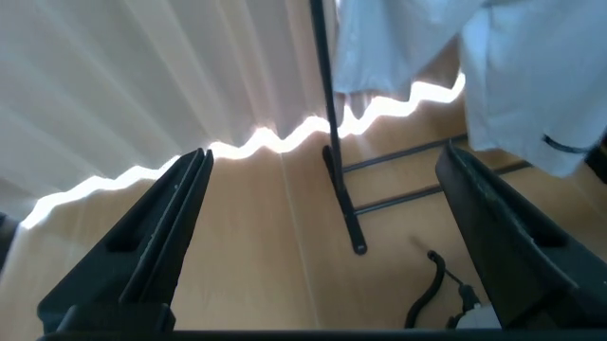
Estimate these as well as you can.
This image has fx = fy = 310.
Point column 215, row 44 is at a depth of 779 mm.
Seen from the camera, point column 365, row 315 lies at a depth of 780 mm.
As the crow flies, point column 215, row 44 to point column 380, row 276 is 746 mm.
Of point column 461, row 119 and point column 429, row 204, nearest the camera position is point column 429, row 204.
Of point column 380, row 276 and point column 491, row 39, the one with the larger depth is point column 380, row 276.
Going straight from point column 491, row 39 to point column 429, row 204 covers 488 mm.
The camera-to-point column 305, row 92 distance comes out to 975 mm.
